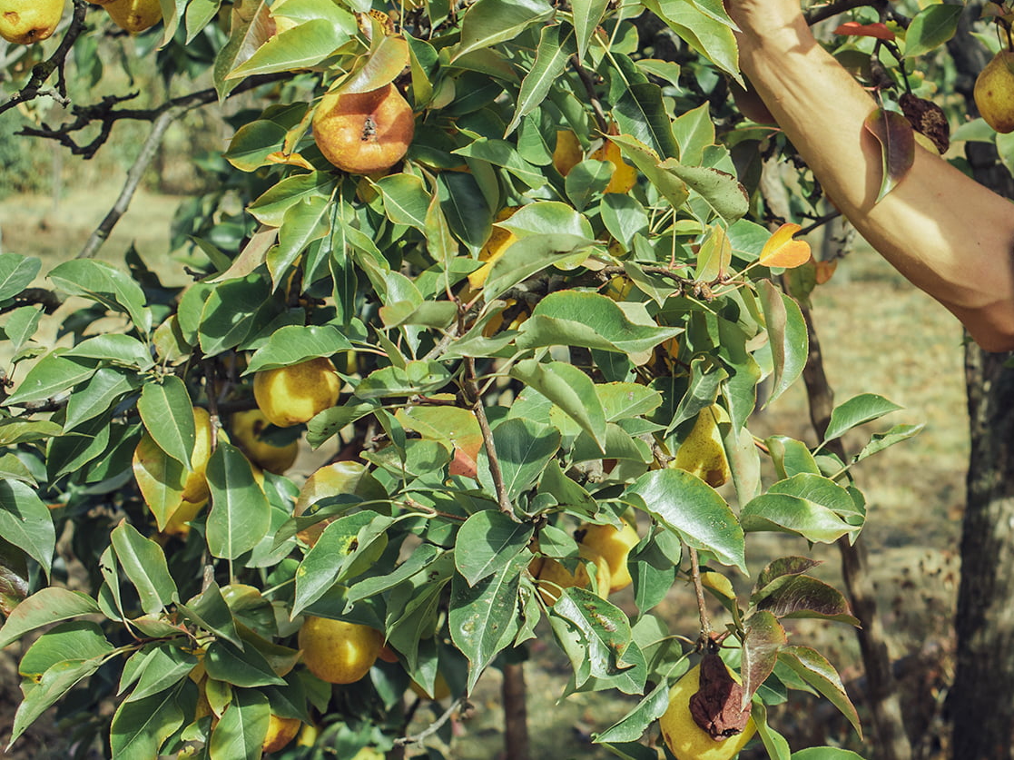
<question>How far does the camera sit from the yellow pear near (364, 130)?</question>
<answer>It's 43.9 in away.</answer>
<question>I need to know: is the ripe pear on branch near (1011, 91) over 30 in from the camera? Reply YES or NO.</question>
<answer>YES.</answer>
<question>Please determine how far apart the spot at (298, 202) and the ripe pear on branch near (1011, 91) are.</question>
<answer>22.9 in</answer>
<question>Need depth of the spot at (409, 185) from the camera.</question>
<answer>44.3 in from the camera.</answer>
<question>In the actual world, the spot at (211, 298) is how far from the yellow pear near (364, 130)?</question>
<answer>I'd say 7.5 in.</answer>
